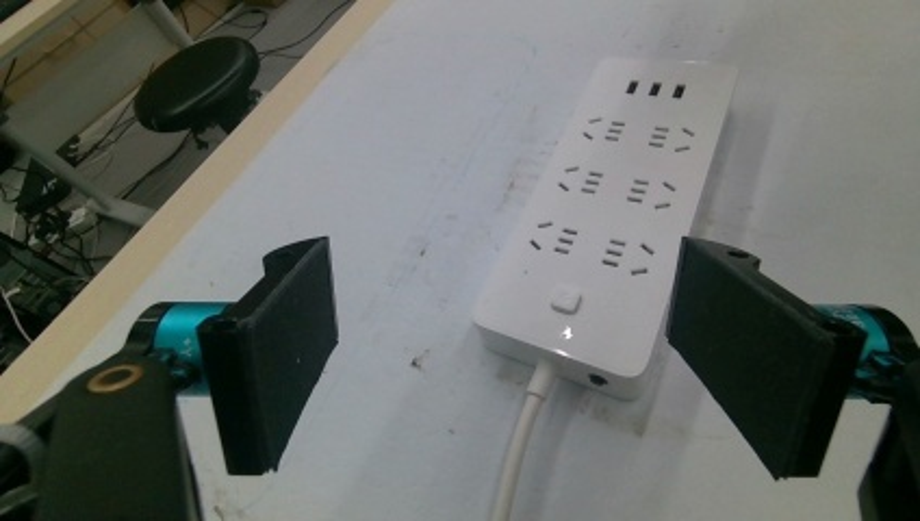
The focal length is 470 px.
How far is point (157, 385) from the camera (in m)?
0.063
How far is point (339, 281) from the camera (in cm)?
30.9
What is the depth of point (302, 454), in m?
0.241
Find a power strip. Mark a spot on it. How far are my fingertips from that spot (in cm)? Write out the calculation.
Where the fingertips would meet: pixel (503, 287), depth ≈ 11.2 cm
Power strip: pixel (576, 296), depth ≈ 22.1 cm
Ahead = object depth - fingertip depth = 22.1 - 11.2 = 10.9 cm
Right of the fingertips ≈ 4.5 cm
Down from the fingertips ≈ 1.1 cm
Total distance = √(ahead² + right² + down²) = √(10.9² + 4.5² + 1.1²) = 11.8 cm
